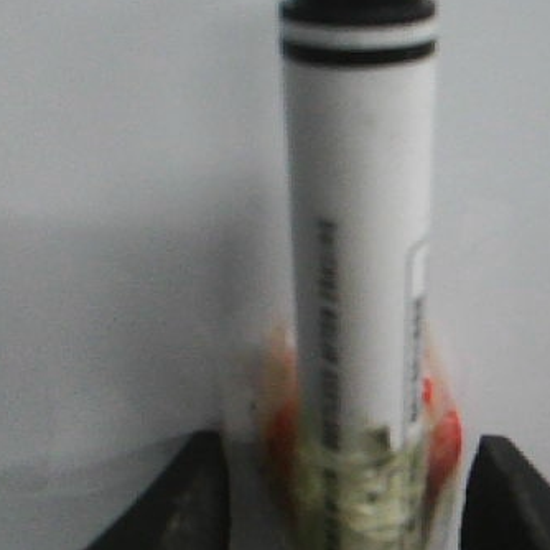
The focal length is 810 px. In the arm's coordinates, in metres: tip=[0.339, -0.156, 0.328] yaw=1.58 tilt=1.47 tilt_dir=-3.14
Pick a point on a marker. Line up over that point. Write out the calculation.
Marker: at (356, 13)
Spot straight below the gripper: (348, 491)
Gap right in the image ≈ -0.008 m
Gap up in the image ≈ -0.011 m (as if seen from straight overhead; perspective puts the point's pixel above the landing spot)
Image right, in the arm's axes = (cos(yaw), sin(yaw)) = (cos(1.58), sin(1.58)) = (-0.009, 1.000)
Image up, in the arm's axes = (-sin(yaw), cos(yaw)) = (-1.000, -0.009)
Move = gap right × image right + gap up × image up = -0.008 × (-0.009, 1.000) + (-0.011) × (-1.000, -0.009) = (0.011, -0.008) m
New position = tip + move = (0.339, -0.156) + (0.011, -0.008) = (0.350, -0.164) m
Distance to move = √(0.011² + (-0.008)²) = 0.014 m
Lined up before moving (within 0.02 m)? 0.014 < 0.02, so yes
